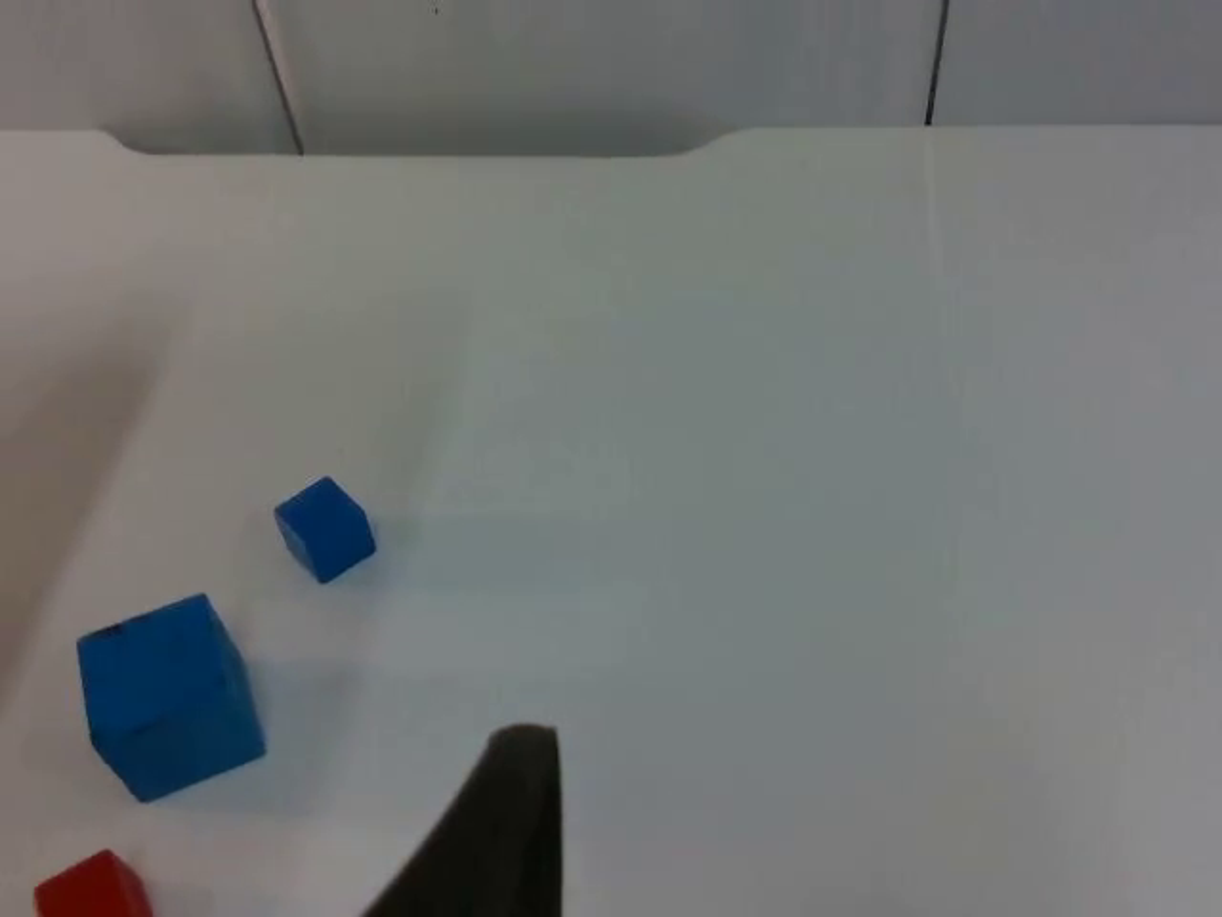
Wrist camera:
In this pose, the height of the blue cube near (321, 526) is 2.9 centimeters.
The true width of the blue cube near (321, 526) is 3.8 centimeters.
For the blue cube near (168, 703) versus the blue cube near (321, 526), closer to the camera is the blue cube near (168, 703).
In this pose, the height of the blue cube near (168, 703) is 4.9 centimeters.
